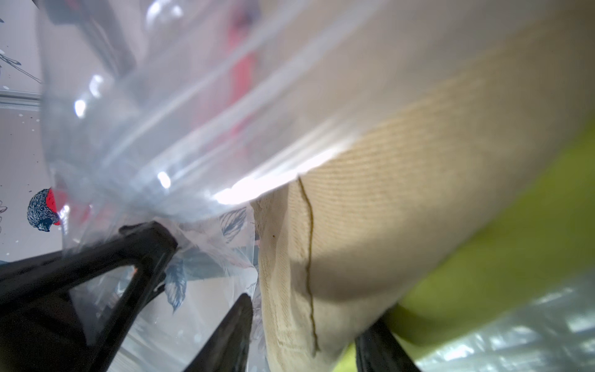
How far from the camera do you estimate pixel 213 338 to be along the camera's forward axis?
0.222ft

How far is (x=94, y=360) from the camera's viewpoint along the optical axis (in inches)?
4.05

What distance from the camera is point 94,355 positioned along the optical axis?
0.103 meters

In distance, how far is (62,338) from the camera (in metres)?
0.096

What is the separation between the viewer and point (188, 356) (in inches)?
23.96

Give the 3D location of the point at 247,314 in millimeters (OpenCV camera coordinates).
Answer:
(-21, 51, 87)

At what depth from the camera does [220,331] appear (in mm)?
70

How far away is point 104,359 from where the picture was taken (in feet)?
0.346

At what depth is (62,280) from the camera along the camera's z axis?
3.71 inches

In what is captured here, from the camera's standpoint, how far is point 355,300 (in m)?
0.070
